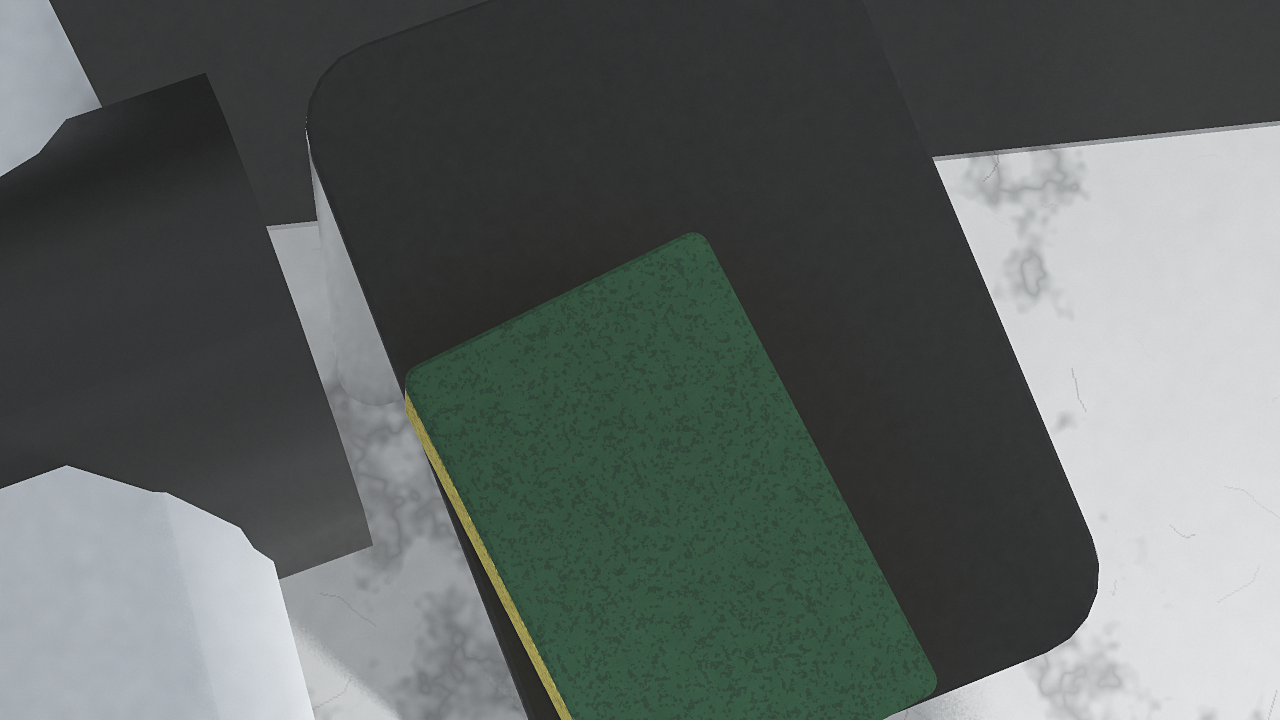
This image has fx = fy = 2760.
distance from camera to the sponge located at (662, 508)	0.527m.
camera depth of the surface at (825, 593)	0.527m.
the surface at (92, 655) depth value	0.408m.
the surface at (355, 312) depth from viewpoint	0.702m.
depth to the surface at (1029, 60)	1.694m.
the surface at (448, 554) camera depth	0.832m.
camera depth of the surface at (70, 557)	0.414m.
